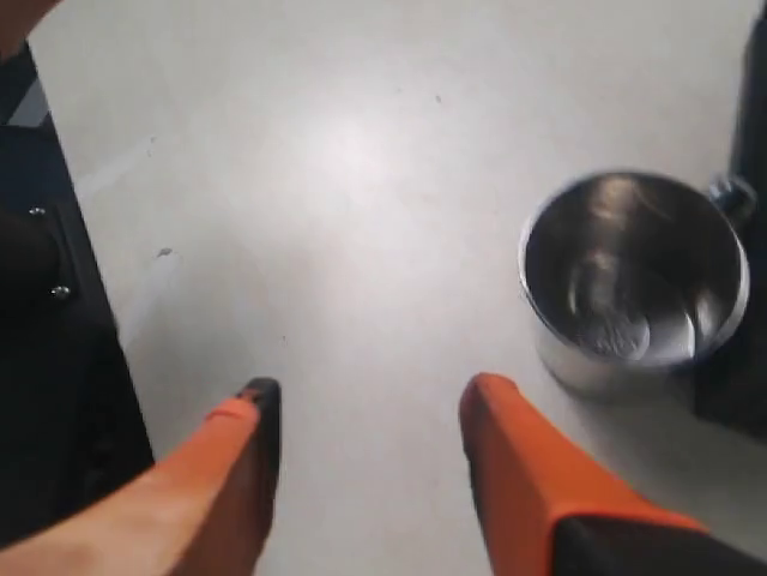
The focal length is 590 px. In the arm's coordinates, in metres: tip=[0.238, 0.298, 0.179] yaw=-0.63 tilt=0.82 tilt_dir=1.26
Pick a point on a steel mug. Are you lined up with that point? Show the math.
Steel mug: pixel (633, 282)
Going straight down, the gripper lands at: (500, 482)
Offset right in the image ~ 0.074 m
Offset up in the image ~ 0.095 m
Image right, in the arm's axes = (cos(yaw), sin(yaw)) = (cos(-0.63), sin(-0.63)) = (0.808, -0.589)
Image up, in the arm's axes = (-sin(yaw), cos(yaw)) = (0.589, 0.808)
Move = offset right * image right + offset up * image up = 0.074 * (0.808, -0.589) + 0.095 * (0.589, 0.808) = (0.116, 0.033) m
Goal = tip + move = (0.238, 0.298) + (0.116, 0.033) = (0.354, 0.331) m
Length of the move = sqrt(0.116**2 + 0.033**2) = 0.121 m
Lined up (within 0.02 m)? 0.121 >= 0.02, so no
